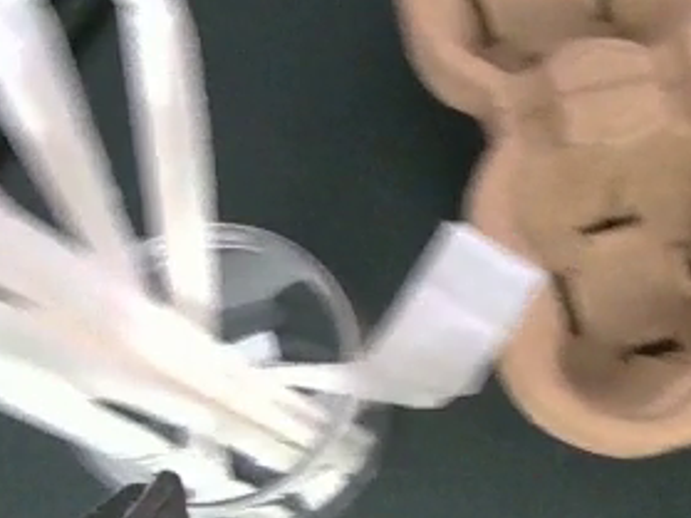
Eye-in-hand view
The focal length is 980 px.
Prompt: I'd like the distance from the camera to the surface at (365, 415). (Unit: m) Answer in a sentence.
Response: The z-distance from the camera to the surface at (365, 415) is 0.330 meters.

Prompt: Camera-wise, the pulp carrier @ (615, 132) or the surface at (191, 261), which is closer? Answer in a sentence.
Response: From the camera's viewpoint, the closer of the pulp carrier @ (615, 132) and the surface at (191, 261) is the surface at (191, 261).

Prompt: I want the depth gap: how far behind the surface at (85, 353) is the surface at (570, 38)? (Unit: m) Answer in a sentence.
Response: Subtracting the depth of the surface at (85, 353) from that of the surface at (570, 38) gives 0.171 meters.

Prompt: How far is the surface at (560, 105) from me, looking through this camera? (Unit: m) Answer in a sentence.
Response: In this image, the depth of the surface at (560, 105) is roughly 0.290 meters.

